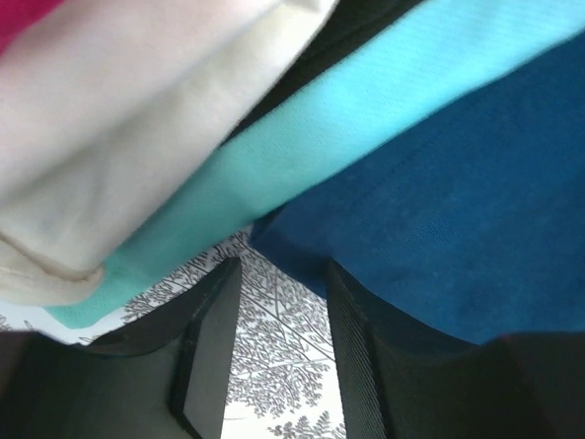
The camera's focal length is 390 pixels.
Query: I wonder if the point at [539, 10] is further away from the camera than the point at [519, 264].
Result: No
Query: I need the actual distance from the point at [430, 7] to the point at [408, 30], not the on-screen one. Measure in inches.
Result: ~0.3 inches
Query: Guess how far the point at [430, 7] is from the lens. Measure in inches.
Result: ~3.8 inches
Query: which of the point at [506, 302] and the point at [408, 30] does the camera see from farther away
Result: The point at [506, 302]
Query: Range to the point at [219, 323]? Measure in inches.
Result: ~4.1 inches
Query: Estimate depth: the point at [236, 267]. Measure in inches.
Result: ~5.4 inches
